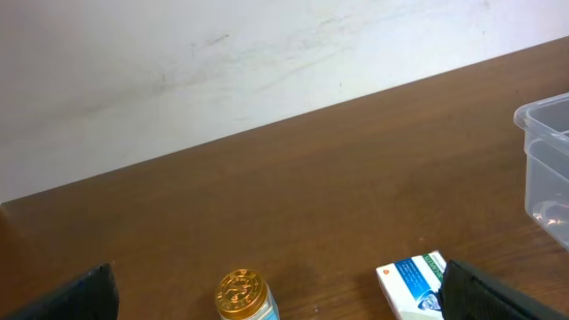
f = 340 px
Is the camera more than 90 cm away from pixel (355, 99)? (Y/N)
N.
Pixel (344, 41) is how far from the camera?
The estimated depth of pixel (344, 41) from the camera is 57 cm.
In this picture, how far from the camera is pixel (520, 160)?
The z-distance from the camera to pixel (520, 160) is 36 cm.
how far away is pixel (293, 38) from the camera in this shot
The camera sees pixel (293, 38) at a depth of 56 cm.
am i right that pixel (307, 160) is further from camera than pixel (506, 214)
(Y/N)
Y.
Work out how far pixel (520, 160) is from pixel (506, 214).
The Euclidean distance from pixel (520, 160) to pixel (506, 214) measures 9 cm.
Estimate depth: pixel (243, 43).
The camera sees pixel (243, 43) at a depth of 56 cm.
